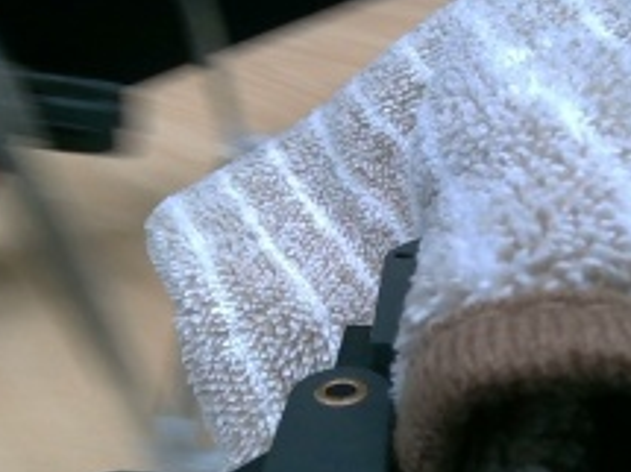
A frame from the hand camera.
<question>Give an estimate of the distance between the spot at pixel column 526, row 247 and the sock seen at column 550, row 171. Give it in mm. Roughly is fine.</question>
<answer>14 mm.</answer>
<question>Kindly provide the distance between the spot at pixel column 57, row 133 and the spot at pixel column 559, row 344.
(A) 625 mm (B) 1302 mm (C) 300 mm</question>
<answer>C</answer>
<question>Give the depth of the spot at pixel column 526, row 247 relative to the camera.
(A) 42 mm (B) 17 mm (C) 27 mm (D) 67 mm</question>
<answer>D</answer>
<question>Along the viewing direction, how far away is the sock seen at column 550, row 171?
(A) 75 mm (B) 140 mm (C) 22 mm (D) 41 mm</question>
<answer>A</answer>
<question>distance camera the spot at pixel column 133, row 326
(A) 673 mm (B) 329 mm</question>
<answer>B</answer>
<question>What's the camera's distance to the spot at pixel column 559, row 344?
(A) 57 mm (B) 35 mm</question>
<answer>A</answer>
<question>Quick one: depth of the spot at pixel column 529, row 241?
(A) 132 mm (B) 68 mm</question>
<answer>B</answer>
